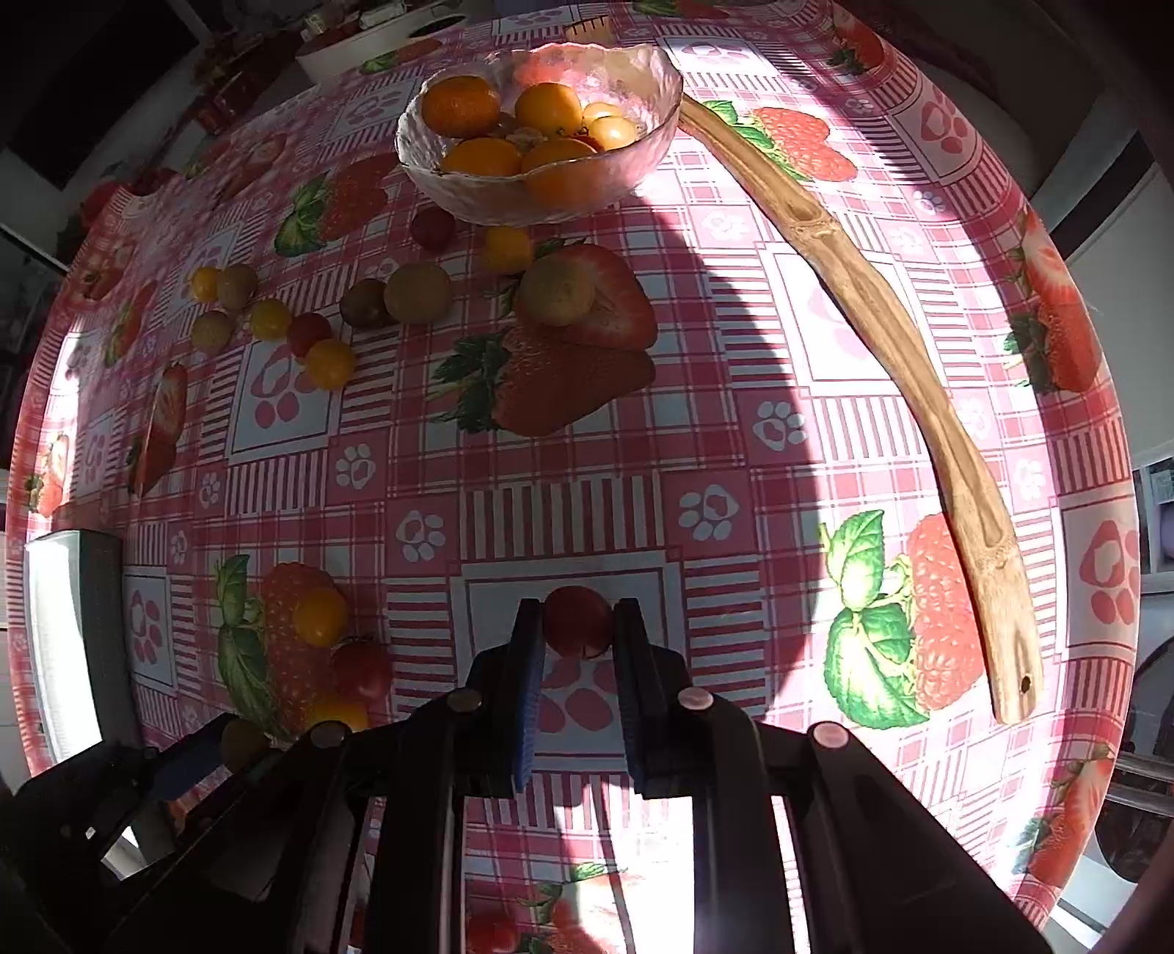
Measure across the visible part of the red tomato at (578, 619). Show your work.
Physical size ≈ 2.0 cm
Edges: (578, 585), (578, 659)
Size in the image = 659 - 585 = 74 px
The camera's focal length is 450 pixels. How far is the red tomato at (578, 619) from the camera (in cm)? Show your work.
Distance = focal length × physical size / size in the image = 450 × 2.0 / 74 = 12.2 cm
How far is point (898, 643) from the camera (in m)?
0.122
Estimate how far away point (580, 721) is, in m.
0.134
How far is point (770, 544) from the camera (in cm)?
13.5
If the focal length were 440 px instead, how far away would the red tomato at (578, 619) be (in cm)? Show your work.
Distance = focal length × physical size / size in the image = 440 × 2.0 / 74 = 11.9 cm
